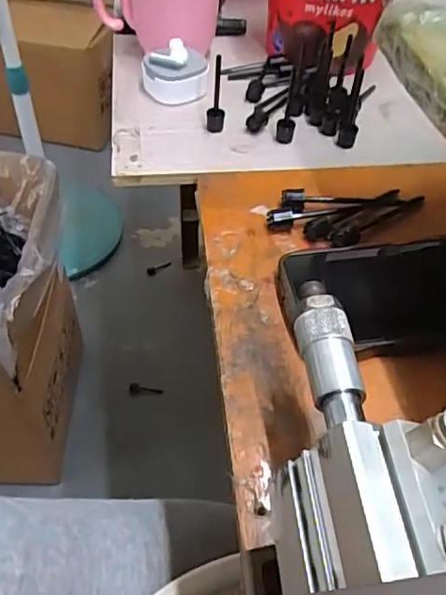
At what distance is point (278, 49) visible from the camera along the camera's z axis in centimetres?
52.6

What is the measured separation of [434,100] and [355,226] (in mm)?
116

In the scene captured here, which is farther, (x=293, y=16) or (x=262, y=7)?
(x=262, y=7)

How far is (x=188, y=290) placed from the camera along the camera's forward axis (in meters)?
1.296

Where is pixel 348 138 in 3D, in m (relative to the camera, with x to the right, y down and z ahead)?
(0.101, -0.128, 0.465)

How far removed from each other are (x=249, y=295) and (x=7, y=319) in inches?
15.97

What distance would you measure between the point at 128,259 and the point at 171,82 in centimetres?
88.3

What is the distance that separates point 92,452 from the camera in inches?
40.11

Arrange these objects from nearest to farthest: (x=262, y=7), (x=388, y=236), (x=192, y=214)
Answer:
(x=388, y=236)
(x=262, y=7)
(x=192, y=214)

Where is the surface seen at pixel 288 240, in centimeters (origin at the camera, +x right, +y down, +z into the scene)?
(4.4, -3.8, 38.7)

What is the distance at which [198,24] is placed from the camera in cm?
54.9

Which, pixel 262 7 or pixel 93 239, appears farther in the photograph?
pixel 93 239

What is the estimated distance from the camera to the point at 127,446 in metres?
1.028

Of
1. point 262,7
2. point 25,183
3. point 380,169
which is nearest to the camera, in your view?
point 380,169

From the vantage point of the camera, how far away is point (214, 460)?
101.9cm

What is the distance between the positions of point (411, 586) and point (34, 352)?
762 millimetres

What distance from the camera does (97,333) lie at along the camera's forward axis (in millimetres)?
1196

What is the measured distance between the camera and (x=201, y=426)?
105.2cm

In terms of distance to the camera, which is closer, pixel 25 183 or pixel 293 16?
pixel 293 16

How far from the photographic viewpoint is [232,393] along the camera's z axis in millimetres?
316

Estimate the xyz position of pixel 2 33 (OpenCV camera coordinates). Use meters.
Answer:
(-0.385, -0.460, 0.978)

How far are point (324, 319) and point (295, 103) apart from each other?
28.1cm

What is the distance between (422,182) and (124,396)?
0.789 metres
